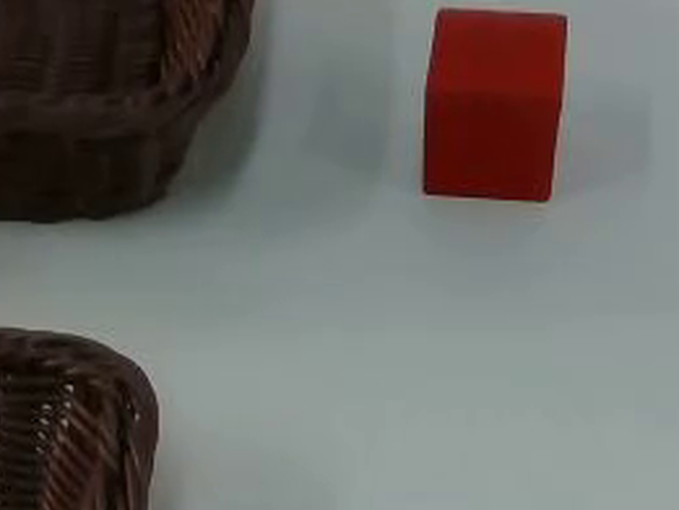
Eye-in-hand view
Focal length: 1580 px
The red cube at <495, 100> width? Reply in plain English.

Something like 0.049 m.

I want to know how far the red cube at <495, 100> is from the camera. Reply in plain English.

It's 0.563 m away.

